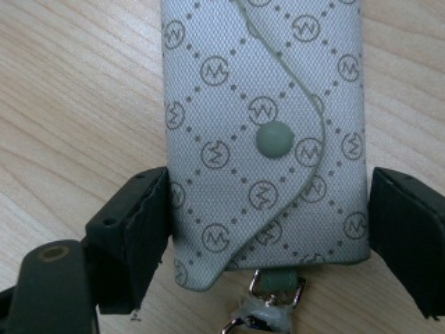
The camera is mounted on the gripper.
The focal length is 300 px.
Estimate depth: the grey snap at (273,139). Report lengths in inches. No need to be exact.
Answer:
It's about 3 in away.
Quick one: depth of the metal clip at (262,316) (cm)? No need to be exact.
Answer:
Somewhere near 10 cm.
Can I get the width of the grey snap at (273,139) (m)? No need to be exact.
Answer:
That'd be about 0.01 m.
